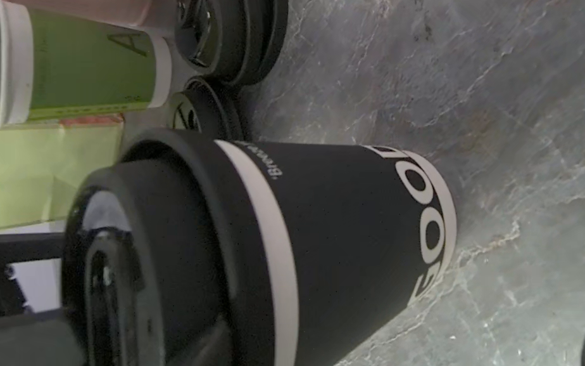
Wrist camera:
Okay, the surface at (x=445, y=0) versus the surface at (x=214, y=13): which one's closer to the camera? surface at (x=445, y=0)
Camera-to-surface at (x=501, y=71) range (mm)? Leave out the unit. 153
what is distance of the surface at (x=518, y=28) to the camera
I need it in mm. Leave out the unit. 144
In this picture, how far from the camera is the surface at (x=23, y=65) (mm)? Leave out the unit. 341
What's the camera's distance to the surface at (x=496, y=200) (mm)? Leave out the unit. 163
